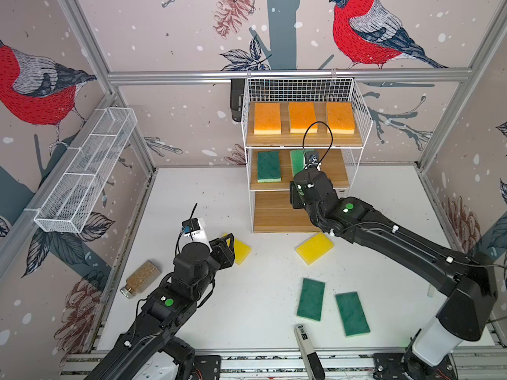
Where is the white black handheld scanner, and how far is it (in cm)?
(316, 374), 69.2 cm
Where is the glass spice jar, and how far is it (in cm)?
(145, 274), 87.8 cm
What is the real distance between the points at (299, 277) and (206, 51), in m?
0.783
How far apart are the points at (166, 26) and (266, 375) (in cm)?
102.1
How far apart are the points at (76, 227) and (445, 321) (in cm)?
76.9
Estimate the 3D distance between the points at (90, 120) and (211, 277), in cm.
62.5
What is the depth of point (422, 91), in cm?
102.0
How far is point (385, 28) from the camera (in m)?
0.868
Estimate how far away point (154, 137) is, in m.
1.167
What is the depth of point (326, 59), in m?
0.947
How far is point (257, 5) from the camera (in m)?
0.821
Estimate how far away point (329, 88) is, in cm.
80.4
